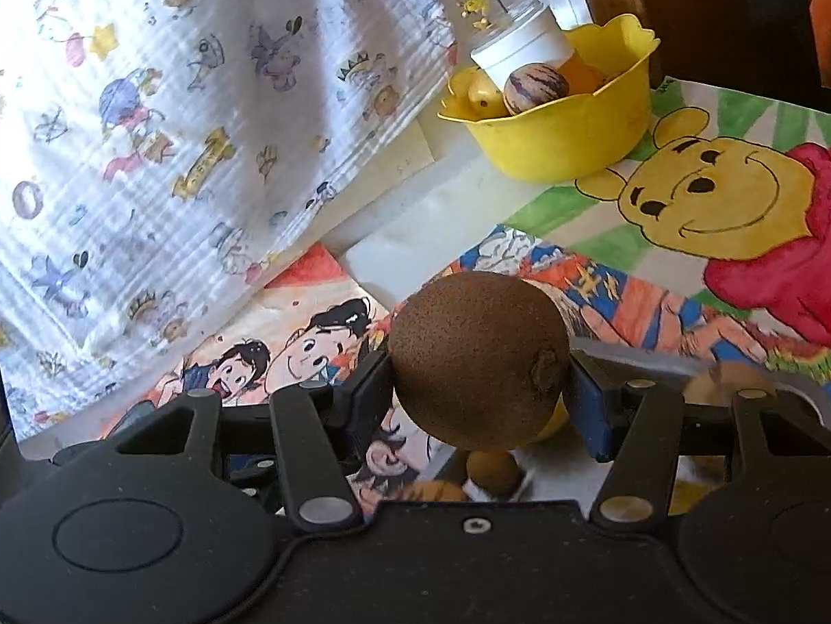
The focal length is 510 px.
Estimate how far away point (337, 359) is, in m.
0.399
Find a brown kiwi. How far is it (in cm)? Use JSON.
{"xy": [480, 346], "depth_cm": 12.0}
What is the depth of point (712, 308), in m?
0.285
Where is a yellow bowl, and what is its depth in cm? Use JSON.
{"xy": [565, 139], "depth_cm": 40.6}
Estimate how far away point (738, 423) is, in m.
0.075
